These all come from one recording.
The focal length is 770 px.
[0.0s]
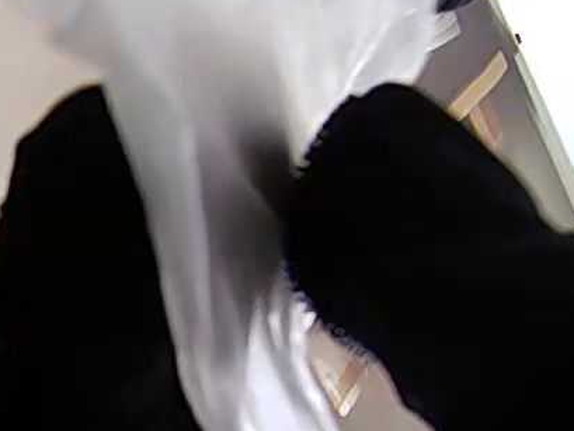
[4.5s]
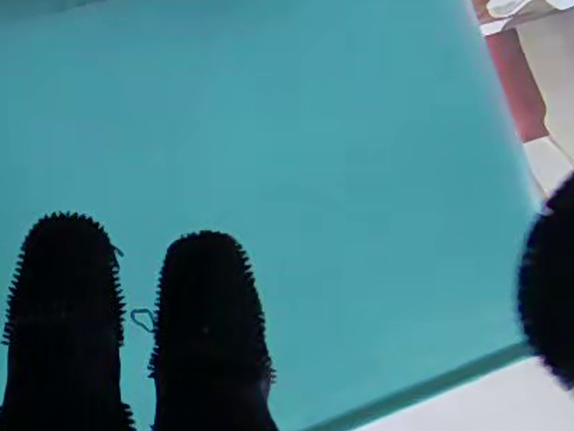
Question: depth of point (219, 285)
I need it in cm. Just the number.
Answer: 11.0

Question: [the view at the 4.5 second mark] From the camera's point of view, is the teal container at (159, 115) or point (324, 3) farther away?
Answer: point (324, 3)

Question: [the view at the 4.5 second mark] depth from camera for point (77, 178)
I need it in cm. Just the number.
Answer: 19.6

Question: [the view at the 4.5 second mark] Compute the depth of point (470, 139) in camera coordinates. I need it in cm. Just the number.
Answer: 26.9

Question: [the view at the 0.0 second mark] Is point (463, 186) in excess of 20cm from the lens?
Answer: nope

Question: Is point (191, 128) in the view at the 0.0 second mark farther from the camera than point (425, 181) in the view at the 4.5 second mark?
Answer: nope

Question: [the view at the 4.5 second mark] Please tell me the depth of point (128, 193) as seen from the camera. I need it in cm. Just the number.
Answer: 20.2

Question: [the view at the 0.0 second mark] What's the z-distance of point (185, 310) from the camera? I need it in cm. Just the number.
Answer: 9.5

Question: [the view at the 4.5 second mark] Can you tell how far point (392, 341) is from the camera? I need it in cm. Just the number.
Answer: 23.3

